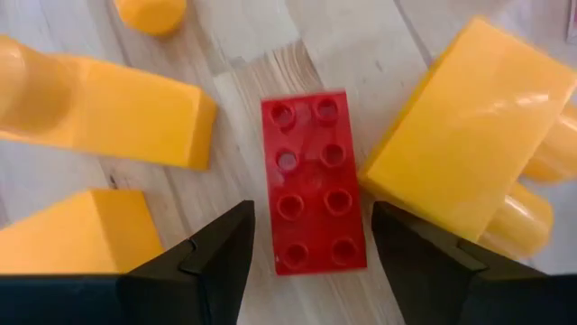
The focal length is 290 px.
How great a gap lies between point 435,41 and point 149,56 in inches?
4.98

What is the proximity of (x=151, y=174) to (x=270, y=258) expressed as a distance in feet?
0.21

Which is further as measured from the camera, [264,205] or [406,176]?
[264,205]

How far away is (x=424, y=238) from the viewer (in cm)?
7.3

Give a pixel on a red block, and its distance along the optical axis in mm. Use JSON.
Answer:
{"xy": [314, 181], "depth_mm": 97}

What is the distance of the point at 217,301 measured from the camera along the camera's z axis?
68mm

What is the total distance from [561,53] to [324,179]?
11.4 cm

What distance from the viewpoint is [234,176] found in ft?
0.41

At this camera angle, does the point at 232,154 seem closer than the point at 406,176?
No

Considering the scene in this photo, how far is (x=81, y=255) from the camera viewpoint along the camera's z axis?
0.09 metres

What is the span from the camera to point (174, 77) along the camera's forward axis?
130 mm

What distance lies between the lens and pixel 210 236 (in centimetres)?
7.5

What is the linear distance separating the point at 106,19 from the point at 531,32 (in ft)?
0.62

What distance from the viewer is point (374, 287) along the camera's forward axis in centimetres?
11.5

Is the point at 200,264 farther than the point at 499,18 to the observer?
No

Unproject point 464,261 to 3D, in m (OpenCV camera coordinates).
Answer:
(0.037, 0.021, 0.062)

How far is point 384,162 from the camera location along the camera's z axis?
0.292 feet

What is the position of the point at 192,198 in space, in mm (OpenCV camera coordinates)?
(-42, 14, 124)
